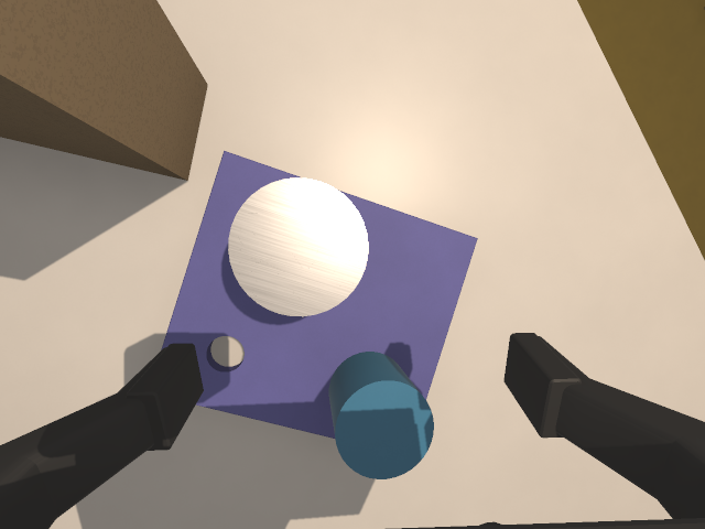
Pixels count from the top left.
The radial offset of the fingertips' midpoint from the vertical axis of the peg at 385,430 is 0.045 m.
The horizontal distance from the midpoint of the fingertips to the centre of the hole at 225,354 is 0.059 m.
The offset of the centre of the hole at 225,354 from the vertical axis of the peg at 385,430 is 0.078 m.
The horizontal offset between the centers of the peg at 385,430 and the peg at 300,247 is 0.085 m.
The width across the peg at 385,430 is 0.043 m.
